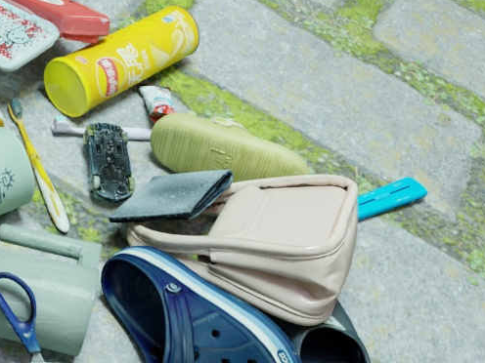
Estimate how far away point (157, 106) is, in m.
1.066
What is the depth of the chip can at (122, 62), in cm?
109.1
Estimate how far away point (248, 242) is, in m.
0.874
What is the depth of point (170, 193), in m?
0.935
